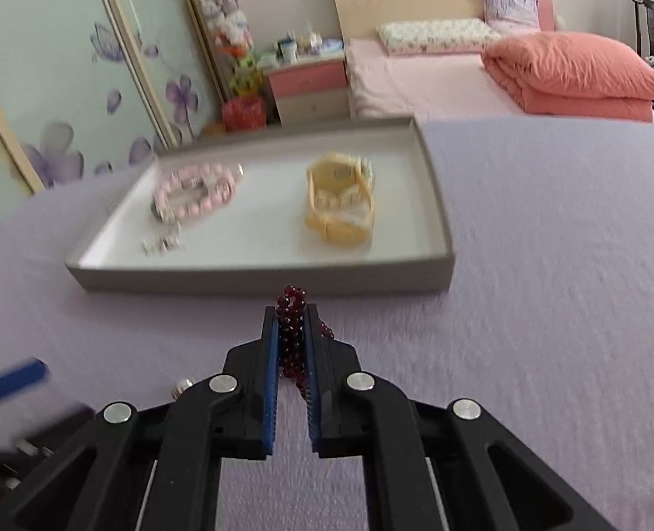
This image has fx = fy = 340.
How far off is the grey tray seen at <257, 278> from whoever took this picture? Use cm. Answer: 22.3 cm
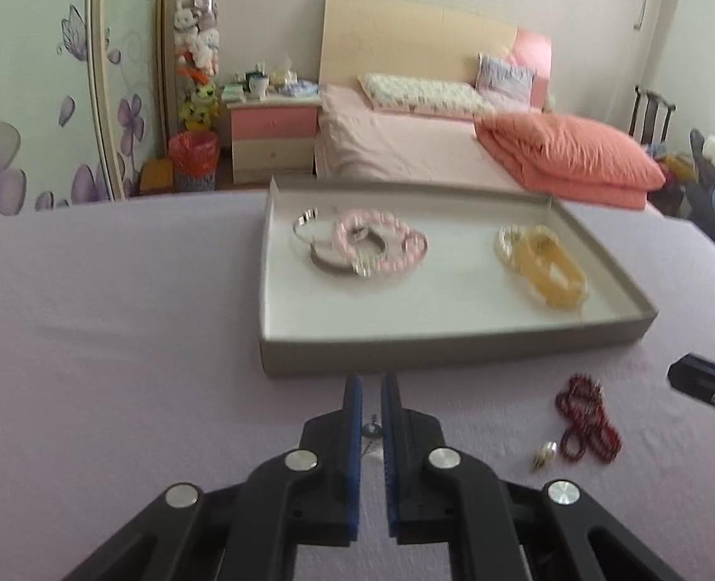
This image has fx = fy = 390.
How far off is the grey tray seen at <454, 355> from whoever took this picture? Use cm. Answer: 24.0 cm
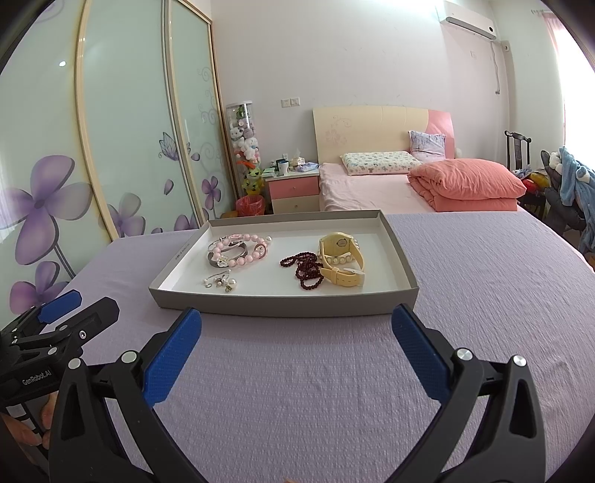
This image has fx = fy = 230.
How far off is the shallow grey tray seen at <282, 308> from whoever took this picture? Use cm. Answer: 23.2 cm
